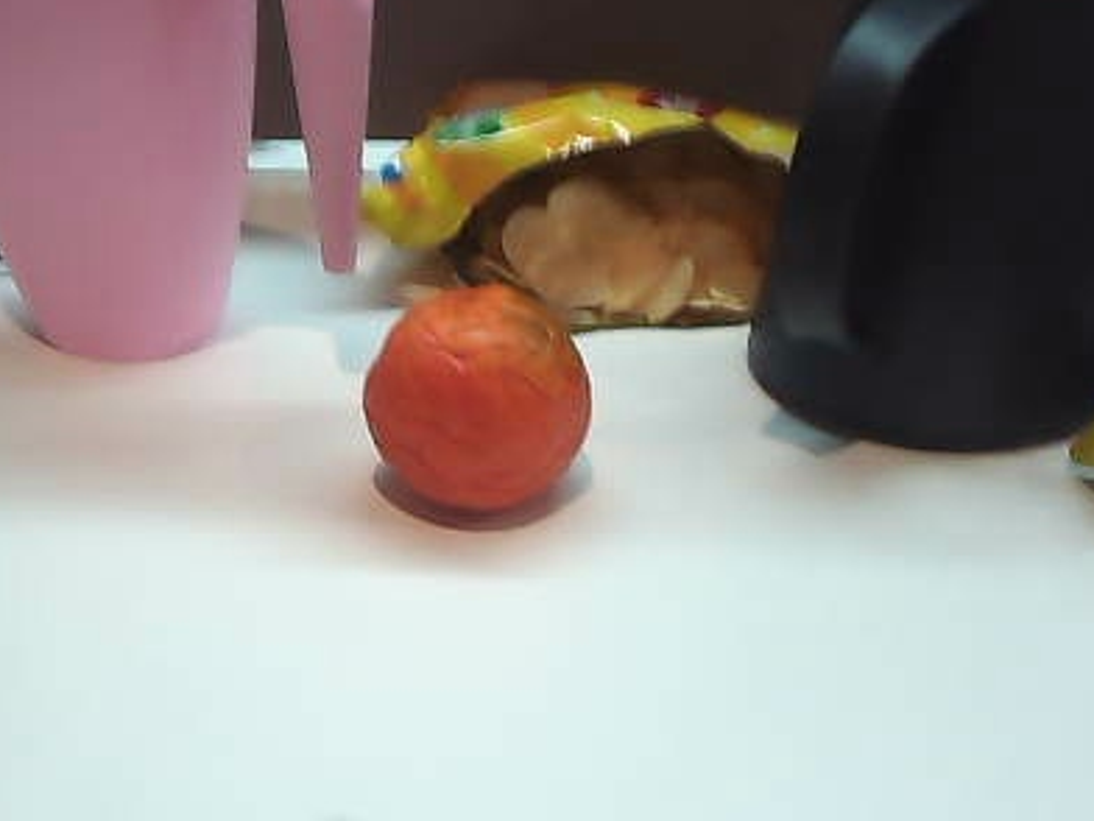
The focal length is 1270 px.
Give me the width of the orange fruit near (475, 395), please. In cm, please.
7.1 cm
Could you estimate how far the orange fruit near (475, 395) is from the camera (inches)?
15.3 in
